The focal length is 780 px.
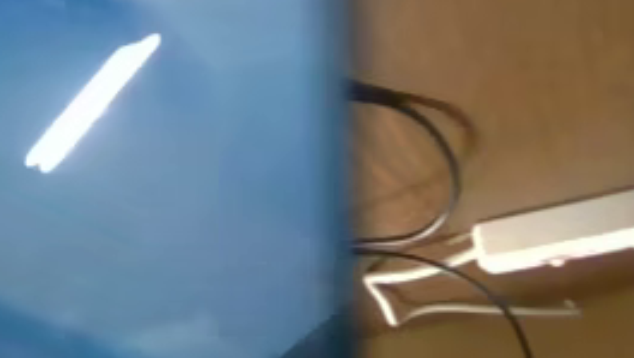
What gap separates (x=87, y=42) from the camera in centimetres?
18.3

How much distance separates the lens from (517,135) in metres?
0.37

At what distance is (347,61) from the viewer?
28.3cm

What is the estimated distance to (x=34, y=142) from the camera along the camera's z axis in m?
0.20

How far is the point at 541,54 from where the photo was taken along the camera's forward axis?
0.975 feet

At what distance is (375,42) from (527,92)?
89mm

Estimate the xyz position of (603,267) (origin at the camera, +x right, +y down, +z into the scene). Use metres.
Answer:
(0.260, 0.080, 0.716)

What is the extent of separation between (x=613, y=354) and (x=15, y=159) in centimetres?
77.5

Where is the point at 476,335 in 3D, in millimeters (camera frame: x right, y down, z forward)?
(181, 177, 897)

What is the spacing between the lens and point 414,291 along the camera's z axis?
2.320 feet

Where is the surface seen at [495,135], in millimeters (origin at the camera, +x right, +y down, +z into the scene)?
(85, -21, 373)

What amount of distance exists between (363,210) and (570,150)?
0.12 m

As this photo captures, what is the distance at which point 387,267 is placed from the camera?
59.7cm

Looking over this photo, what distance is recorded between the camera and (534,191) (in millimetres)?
462

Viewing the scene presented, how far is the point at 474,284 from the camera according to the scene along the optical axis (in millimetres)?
717
